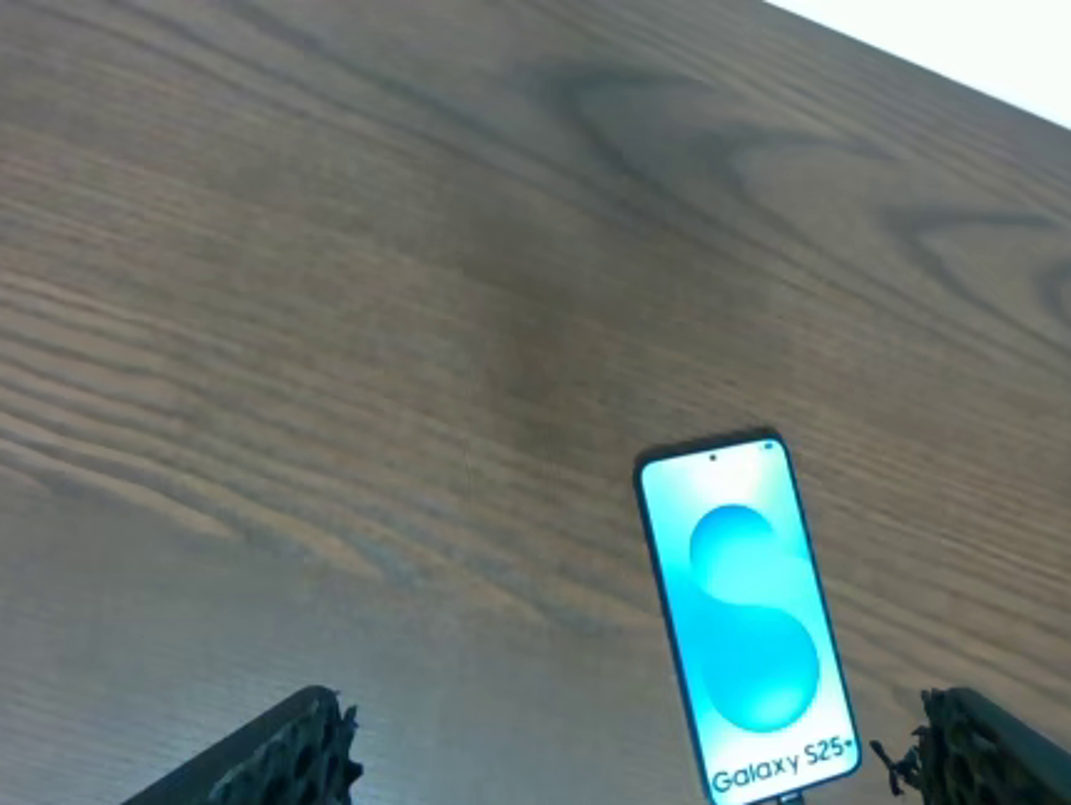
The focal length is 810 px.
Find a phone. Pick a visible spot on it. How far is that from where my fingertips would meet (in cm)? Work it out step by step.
Where the fingertips would meet: at (622, 736), depth ≈ 9.5 cm
Phone: at (758, 664), depth ≈ 36.0 cm
Forward = object depth − fingertip depth = 36.0 − 9.5 = 26.5 cm
Right of the fingertips ≈ 5.8 cm
Down from the fingertips ≈ 6.2 cm
Distance = √(forward² + right² + down²) = √(26.5² + 5.8² + 6.2²) = 27.8 cm
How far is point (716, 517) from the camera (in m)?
0.369
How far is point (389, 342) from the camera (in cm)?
35.9
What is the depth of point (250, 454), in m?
0.337
